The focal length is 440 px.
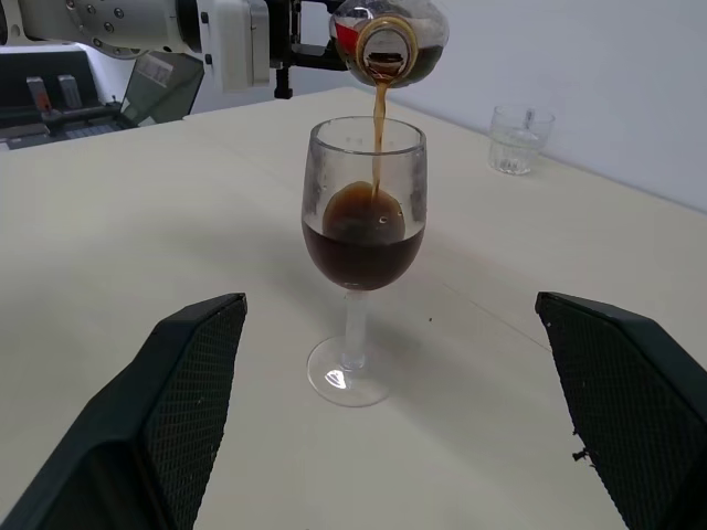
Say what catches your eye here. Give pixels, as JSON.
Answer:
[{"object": "drink", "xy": [380, 117]}]

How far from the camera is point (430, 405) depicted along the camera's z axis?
30.2 centimetres

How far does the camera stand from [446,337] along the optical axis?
35.6 centimetres

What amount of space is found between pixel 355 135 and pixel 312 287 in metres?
0.184

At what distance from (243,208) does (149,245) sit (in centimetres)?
11.3

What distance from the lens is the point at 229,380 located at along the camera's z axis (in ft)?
0.297

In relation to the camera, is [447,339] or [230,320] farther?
[447,339]

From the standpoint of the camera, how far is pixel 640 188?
0.598 m

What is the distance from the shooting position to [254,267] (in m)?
0.413

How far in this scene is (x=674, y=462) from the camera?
6.2cm

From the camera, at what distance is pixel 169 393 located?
0.208 feet

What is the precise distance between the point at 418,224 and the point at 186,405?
18.4 centimetres

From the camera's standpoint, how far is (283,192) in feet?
1.764

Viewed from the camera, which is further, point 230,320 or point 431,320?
point 431,320

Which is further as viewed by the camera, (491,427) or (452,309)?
(452,309)

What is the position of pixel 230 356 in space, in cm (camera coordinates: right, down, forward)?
(-2.4, 1.9, 9.1)

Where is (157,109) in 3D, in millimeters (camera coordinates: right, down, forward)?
(-415, -338, 956)
